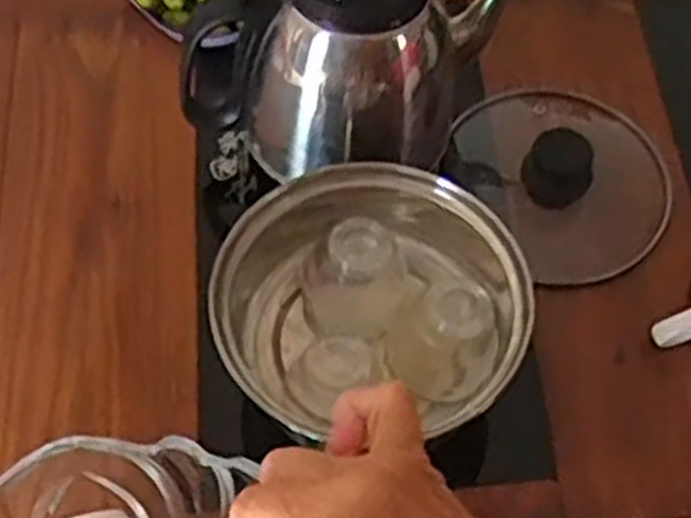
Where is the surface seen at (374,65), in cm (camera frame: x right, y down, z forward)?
(1.7, -11.0, 56.3)

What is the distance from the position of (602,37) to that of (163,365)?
38.3 cm

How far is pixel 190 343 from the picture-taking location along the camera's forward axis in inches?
22.65

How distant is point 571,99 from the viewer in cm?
66.7

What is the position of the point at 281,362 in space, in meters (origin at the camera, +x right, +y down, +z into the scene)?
(-0.035, 0.058, 0.539)

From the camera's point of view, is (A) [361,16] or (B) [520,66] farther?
(B) [520,66]

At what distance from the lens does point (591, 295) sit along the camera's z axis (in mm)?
593

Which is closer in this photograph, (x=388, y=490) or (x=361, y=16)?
(x=388, y=490)

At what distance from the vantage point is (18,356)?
577mm

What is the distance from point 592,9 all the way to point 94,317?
412 mm

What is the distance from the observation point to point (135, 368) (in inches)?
22.48

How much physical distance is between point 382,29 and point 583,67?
0.204m

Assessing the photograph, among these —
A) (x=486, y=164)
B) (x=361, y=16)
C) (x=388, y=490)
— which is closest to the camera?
(x=388, y=490)

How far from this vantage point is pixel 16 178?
63.8 centimetres

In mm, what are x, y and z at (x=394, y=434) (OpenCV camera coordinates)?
(17, 60, 328)

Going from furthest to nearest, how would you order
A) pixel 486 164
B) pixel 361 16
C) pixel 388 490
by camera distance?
pixel 486 164
pixel 361 16
pixel 388 490

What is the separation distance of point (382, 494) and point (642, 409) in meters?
0.315

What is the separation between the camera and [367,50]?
0.556 metres

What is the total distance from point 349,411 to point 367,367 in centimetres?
17.4

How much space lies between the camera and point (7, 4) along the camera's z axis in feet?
2.370

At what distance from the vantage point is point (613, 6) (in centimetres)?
71.2

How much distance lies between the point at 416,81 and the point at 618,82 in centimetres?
17.1

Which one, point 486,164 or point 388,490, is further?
point 486,164
